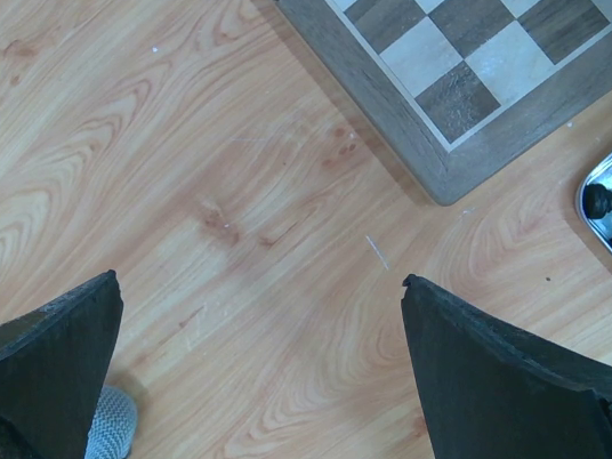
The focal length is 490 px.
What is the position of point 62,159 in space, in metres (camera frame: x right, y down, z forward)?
(-0.162, -0.047, 0.313)

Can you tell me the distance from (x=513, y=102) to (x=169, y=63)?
198 millimetres

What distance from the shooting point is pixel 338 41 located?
0.26 meters

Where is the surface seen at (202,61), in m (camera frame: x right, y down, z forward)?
(-0.064, -0.103, 0.298)

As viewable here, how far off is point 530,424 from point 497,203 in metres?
0.22

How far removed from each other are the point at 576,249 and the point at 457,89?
4.30 inches

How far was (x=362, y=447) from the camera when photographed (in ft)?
0.98

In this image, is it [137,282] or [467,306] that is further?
[137,282]

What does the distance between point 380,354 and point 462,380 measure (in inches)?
7.54

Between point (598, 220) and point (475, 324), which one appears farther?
point (598, 220)

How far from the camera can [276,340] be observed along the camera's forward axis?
30.2 centimetres

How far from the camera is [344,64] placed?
262mm

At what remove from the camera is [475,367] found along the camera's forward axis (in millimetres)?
102

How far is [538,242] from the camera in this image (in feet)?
0.92

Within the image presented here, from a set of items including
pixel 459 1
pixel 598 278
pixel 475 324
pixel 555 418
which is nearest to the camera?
pixel 555 418

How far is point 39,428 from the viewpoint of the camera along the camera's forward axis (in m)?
0.09

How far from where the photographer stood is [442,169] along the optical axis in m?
0.26

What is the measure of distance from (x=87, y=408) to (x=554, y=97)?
24.6 centimetres

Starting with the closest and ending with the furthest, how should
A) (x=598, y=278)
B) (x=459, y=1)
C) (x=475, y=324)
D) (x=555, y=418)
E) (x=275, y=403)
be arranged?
(x=555, y=418) < (x=475, y=324) < (x=459, y=1) < (x=598, y=278) < (x=275, y=403)

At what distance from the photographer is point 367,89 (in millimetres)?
262

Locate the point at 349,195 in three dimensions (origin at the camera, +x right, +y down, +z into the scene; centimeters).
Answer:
(2.5, -2.0, 29.2)

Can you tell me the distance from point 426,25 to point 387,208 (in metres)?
0.10

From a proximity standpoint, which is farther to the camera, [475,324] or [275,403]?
[275,403]
